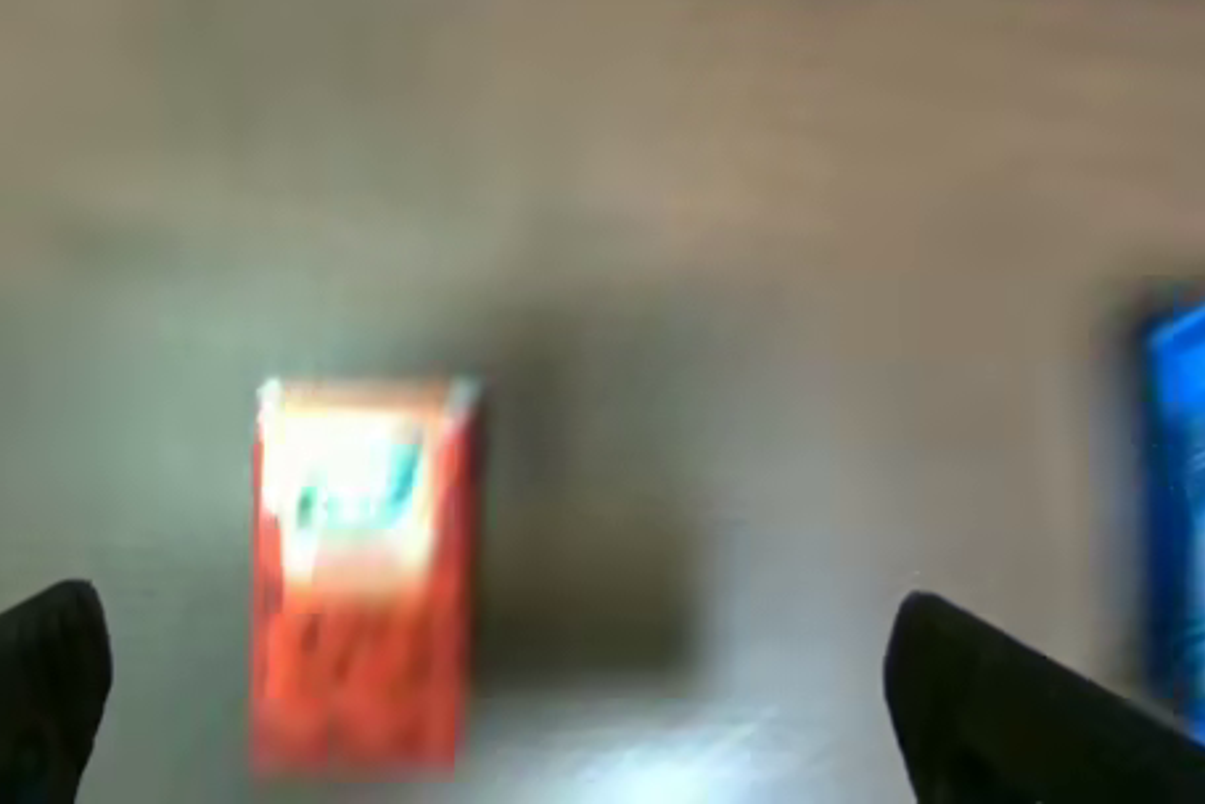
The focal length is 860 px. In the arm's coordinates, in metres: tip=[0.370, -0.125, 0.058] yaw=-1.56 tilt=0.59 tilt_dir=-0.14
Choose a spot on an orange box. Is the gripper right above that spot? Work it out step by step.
Orange box: pixel (365, 445)
Spot straight below the gripper: (467, 571)
Offset right in the picture ≈ -0.019 m
Offset up in the picture ≈ 0.021 m
Picture right, in the arm's axes = (cos(yaw), sin(yaw)) = (cos(-1.56), sin(-1.56)) = (0.011, -1.000)
Picture up, in the arm's axes = (-sin(yaw), cos(yaw)) = (1.000, 0.011)
Move = offset right × picture right + offset up × picture up = -0.019 × (0.011, -1.000) + 0.021 × (1.000, 0.011) = (0.021, 0.019) m
Goal = tip + move = (0.370, -0.125) + (0.021, 0.019) = (0.391, -0.106) m
Length of the move = √(0.021² + 0.019²) = 0.028 m
Lined up (within 0.02 m)? 0.028 ≥ 0.02, so no
